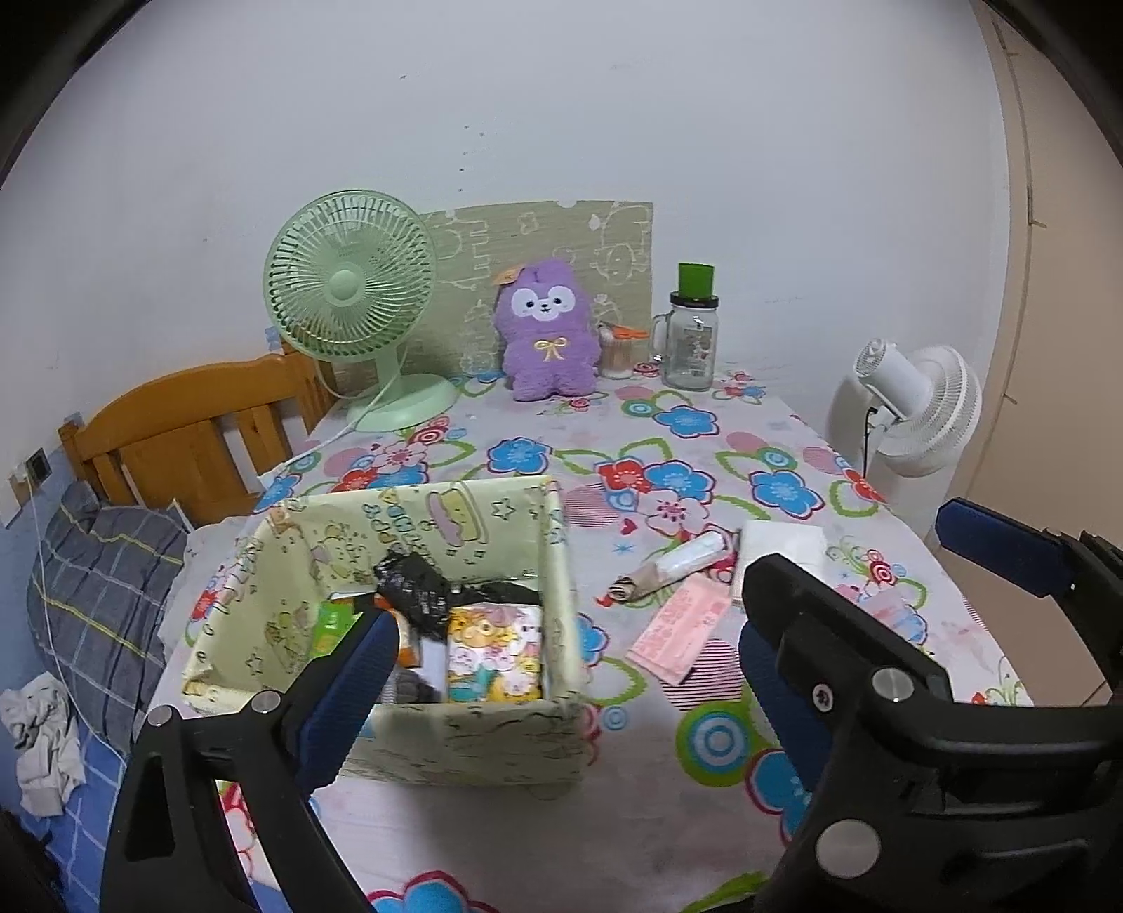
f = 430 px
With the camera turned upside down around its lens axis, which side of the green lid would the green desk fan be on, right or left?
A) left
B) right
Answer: B
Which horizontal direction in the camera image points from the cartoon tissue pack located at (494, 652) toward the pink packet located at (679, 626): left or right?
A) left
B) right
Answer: B
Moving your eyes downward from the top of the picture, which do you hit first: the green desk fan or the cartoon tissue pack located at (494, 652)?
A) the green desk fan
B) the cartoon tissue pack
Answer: A
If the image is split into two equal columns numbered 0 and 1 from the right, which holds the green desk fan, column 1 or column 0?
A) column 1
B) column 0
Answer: A
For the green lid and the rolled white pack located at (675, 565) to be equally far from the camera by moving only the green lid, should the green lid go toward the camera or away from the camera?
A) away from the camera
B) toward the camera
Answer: B
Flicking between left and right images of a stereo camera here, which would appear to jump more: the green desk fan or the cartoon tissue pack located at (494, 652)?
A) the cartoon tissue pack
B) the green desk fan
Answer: A
